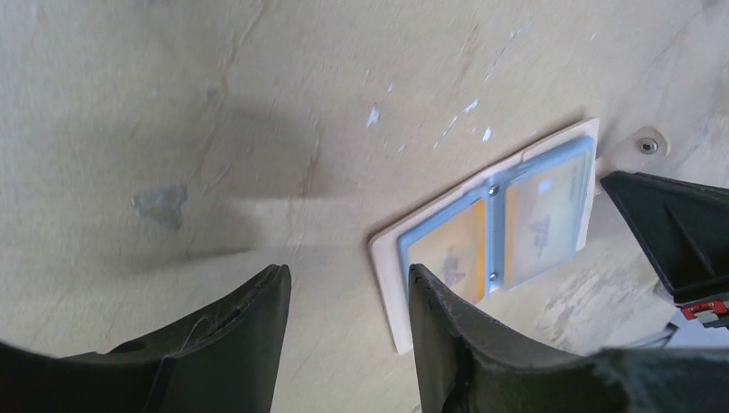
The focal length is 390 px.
range to the spot at (x=306, y=325): 7.7 in
measured distance the spot at (x=71, y=273) to the spot at (x=306, y=325): 4.0 in
3D distance between the spot at (x=606, y=135) and the spot at (x=25, y=326): 12.4 in
the spot at (x=168, y=84) z-depth: 4.6 in
proximity winner the spot at (x=720, y=209) vs the spot at (x=25, y=326): the spot at (x=25, y=326)
farther of the spot at (x=14, y=89) and the spot at (x=71, y=273): the spot at (x=71, y=273)
lens-to-spot at (x=606, y=135) distance: 10.1 in
